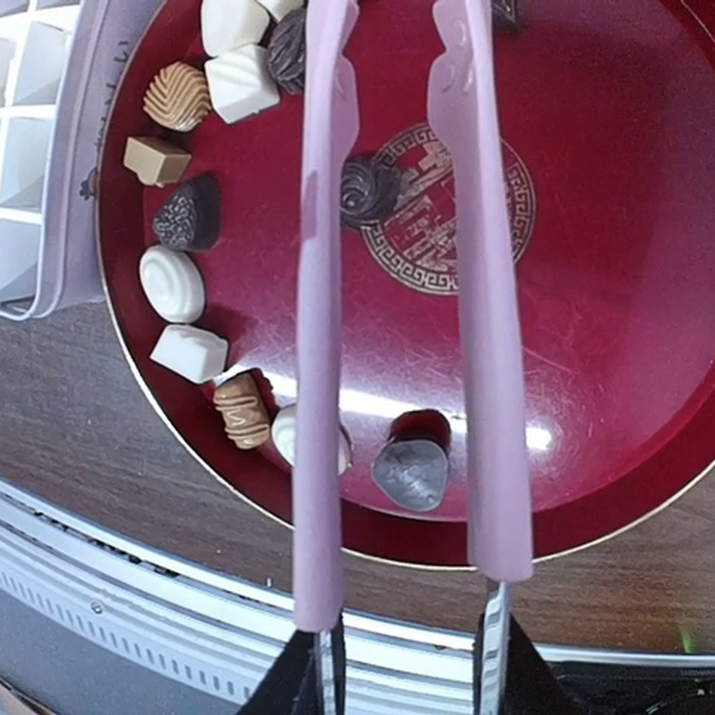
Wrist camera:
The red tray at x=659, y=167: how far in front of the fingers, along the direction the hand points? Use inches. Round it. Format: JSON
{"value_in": 5}
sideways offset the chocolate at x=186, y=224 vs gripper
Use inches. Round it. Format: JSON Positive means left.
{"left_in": 4}
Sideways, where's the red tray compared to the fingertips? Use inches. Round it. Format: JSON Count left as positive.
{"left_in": -4}
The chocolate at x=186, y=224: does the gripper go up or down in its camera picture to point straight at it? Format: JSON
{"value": "up"}
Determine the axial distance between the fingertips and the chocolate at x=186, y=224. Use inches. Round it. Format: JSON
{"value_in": 5}
